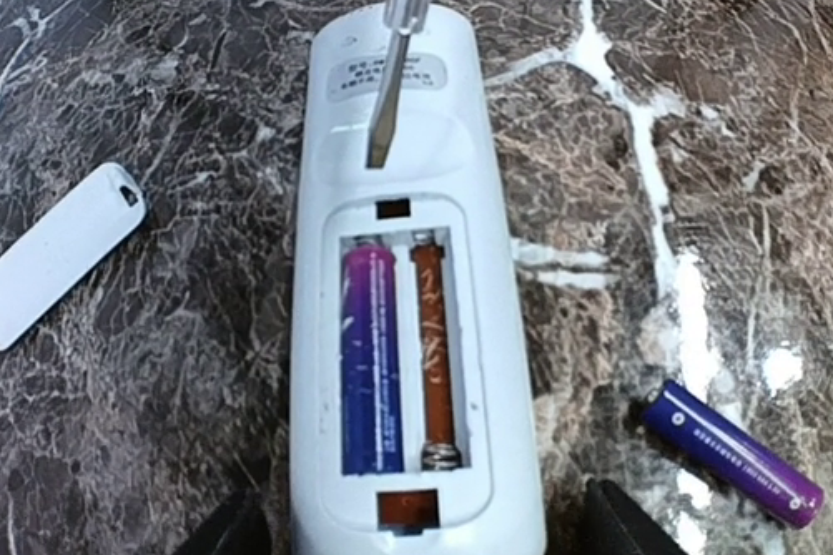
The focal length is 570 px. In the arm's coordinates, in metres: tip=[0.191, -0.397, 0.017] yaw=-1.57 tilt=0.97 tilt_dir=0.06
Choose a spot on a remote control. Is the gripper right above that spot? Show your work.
Remote control: at (502, 378)
Going straight down, the gripper lands at: (425, 515)
Gap right in the image ~ 0.015 m
Gap up in the image ~ 0.023 m
Image right, in the arm's axes = (cos(yaw), sin(yaw)) = (cos(-1.57), sin(-1.57)) = (0.001, -1.000)
Image up, in the arm's axes = (-sin(yaw), cos(yaw)) = (1.000, 0.001)
Move = gap right * image right + gap up * image up = 0.015 * (0.001, -1.000) + 0.023 * (1.000, 0.001) = (0.023, -0.015) m
New position = tip + move = (0.191, -0.397) + (0.023, -0.015) = (0.214, -0.412) m
Distance to move = sqrt(0.023**2 + (-0.015)**2) = 0.027 m
Lined up (within 0.02 m)? 0.027 >= 0.02, so no
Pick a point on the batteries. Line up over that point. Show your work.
Batteries: at (729, 451)
Going straight down, the gripper lands at: (425, 515)
Gap right in the image ~ 0.058 m
Gap up in the image ~ 0.006 m
Image right, in the arm's axes = (cos(yaw), sin(yaw)) = (cos(-1.57), sin(-1.57)) = (0.001, -1.000)
Image up, in the arm's axes = (-sin(yaw), cos(yaw)) = (1.000, 0.001)
Move = gap right * image right + gap up * image up = 0.058 * (0.001, -1.000) + 0.006 * (1.000, 0.001) = (0.006, -0.058) m
New position = tip + move = (0.191, -0.397) + (0.006, -0.058) = (0.197, -0.455) m
Distance to move = sqrt(0.006**2 + (-0.058)**2) = 0.058 m
Lined up already (within 0.02 m)? 0.058 >= 0.02, so no
